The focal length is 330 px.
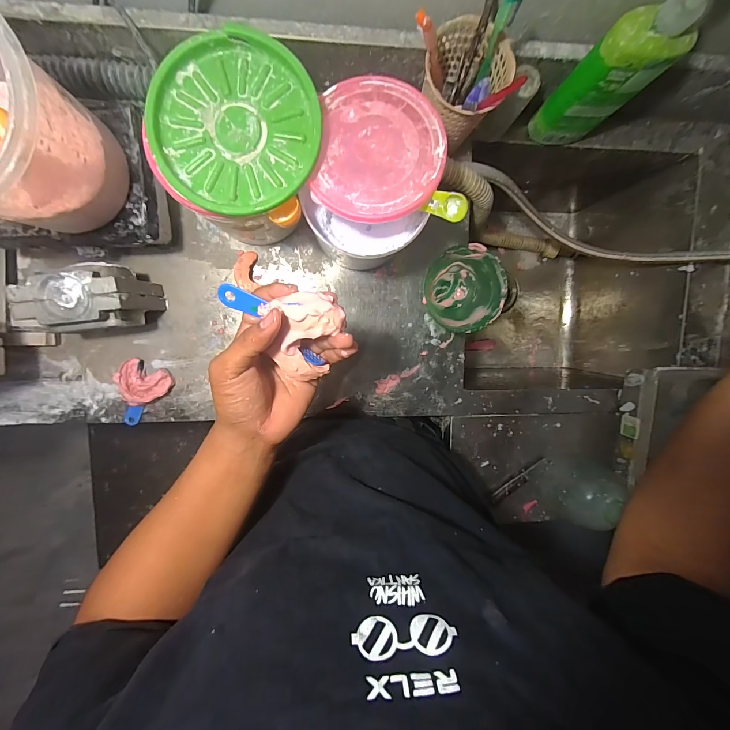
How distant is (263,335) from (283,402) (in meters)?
0.07

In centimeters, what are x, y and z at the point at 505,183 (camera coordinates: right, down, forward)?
(23.2, -29.9, 54.6)

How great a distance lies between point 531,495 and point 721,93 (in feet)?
2.20

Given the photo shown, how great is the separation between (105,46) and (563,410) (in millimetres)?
839

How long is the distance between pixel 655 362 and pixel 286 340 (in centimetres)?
72.5

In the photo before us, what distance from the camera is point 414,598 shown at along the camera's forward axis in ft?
0.76

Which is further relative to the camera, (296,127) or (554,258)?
(554,258)

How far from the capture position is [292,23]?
40.1cm

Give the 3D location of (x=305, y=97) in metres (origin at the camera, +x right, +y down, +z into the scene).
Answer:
(-0.061, -0.274, 0.341)

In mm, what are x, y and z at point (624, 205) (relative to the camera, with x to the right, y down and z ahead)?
(542, -333, 695)

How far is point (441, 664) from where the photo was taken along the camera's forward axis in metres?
0.19

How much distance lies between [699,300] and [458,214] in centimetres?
54.2

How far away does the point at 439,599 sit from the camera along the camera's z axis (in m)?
0.23

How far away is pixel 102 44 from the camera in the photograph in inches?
16.12

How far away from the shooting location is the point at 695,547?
1.112ft

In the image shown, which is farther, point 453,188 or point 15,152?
point 453,188

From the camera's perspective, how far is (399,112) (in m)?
0.36

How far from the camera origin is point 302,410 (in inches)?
12.23

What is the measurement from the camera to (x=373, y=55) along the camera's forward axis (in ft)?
1.37

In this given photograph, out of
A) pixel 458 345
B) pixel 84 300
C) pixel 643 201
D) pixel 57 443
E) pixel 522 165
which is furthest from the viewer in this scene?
pixel 57 443

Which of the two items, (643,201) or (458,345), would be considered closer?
(458,345)

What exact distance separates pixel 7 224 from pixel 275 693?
56.5 cm

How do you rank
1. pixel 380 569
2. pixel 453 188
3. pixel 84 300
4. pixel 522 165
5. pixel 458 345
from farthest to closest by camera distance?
pixel 522 165 > pixel 458 345 > pixel 453 188 > pixel 84 300 > pixel 380 569
